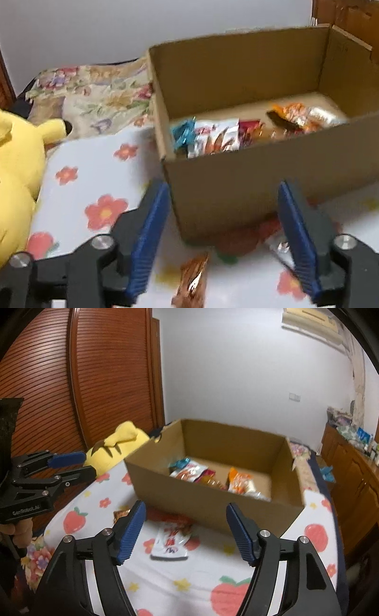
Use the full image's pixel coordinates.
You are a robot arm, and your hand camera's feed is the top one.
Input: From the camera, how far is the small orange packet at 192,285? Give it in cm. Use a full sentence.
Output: From the lens, the small orange packet at 192,285 is about 23.5 cm away.
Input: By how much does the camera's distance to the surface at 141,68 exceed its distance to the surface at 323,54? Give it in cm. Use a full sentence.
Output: In this image, the surface at 141,68 is behind the surface at 323,54 by roughly 84.3 cm.
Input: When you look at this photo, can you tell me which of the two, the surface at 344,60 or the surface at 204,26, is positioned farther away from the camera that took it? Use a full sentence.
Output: Checking the surface at 344,60 against the surface at 204,26, the farther from the camera turns out to be the surface at 204,26.
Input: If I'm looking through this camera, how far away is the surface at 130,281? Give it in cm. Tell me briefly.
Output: The surface at 130,281 is at a depth of 7.6 cm.
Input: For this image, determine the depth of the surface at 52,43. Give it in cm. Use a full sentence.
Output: The photo places the surface at 52,43 at a depth of 184.1 cm.
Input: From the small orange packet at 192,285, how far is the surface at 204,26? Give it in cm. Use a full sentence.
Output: The real-world distance between the small orange packet at 192,285 and the surface at 204,26 is approximately 204.6 cm.
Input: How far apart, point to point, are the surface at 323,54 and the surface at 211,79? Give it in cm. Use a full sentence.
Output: The distance of the surface at 323,54 from the surface at 211,79 is about 19.9 cm.
